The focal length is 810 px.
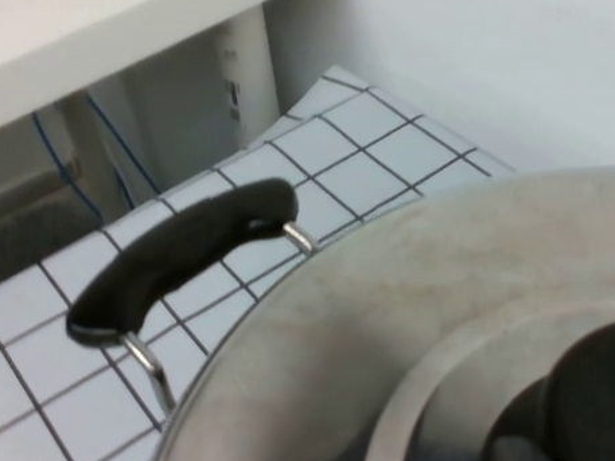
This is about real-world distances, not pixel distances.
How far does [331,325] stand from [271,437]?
0.026m

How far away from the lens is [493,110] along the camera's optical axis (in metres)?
0.524

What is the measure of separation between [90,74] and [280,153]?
12.3 cm

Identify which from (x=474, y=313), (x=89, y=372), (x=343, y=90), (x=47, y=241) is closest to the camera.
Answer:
(x=474, y=313)

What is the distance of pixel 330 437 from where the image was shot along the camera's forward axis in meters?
0.147

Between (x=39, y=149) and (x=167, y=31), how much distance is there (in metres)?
1.092

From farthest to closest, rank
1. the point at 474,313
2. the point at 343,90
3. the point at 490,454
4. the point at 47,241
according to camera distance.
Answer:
the point at 47,241
the point at 343,90
the point at 474,313
the point at 490,454

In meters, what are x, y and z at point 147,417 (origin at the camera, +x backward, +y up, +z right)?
(-0.397, -0.092, -0.079)

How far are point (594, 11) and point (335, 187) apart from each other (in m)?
0.173

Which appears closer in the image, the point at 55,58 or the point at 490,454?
the point at 490,454

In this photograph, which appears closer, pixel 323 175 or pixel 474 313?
pixel 474 313

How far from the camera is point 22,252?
1.486m

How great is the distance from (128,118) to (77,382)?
63.5 cm

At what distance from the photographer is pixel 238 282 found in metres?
0.439

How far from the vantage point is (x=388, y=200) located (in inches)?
18.96

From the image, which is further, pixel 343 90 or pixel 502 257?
pixel 343 90

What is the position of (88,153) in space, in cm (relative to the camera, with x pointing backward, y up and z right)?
(-116.9, 10.8, -30.9)

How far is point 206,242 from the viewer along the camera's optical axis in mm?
231

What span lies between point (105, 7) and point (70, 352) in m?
0.211

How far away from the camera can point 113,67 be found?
0.508m

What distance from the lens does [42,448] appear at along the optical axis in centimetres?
39.3

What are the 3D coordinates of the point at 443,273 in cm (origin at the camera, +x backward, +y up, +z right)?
(-16.7, -0.9, 2.8)

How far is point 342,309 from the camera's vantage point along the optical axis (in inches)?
6.43
